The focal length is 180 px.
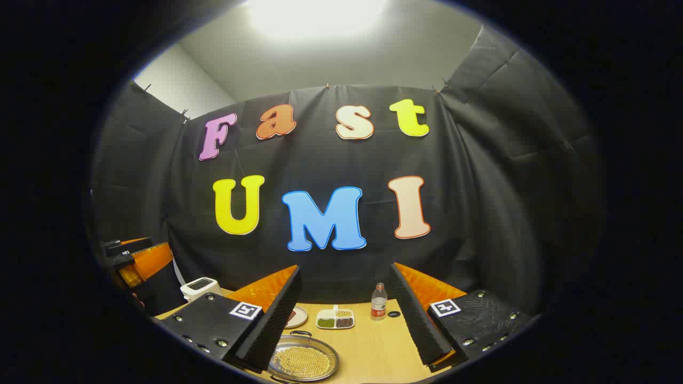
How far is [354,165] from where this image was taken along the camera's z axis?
28.29 inches

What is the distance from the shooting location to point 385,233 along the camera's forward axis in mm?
689

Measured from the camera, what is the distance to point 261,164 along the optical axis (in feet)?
2.386

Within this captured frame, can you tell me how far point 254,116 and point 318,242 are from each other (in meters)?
0.825

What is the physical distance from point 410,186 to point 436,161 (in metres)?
0.201

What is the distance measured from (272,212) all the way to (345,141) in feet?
1.583

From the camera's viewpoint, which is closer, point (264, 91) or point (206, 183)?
point (206, 183)

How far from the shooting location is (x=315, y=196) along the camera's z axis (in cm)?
71.0

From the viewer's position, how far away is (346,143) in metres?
0.727

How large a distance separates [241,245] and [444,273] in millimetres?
986

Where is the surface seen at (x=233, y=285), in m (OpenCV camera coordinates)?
(-0.596, 0.555, 0.671)

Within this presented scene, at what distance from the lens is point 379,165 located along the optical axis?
71.5 cm

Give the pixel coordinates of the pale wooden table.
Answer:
[373,347]

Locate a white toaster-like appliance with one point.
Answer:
(199, 288)

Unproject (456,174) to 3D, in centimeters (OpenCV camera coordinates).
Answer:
(53.2, -11.4, 66.4)

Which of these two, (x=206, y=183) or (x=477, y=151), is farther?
(x=206, y=183)

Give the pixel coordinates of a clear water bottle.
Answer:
(378, 301)

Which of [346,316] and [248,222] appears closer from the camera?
[346,316]

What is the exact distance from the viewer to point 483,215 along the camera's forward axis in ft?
1.852

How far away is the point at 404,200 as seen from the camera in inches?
27.40
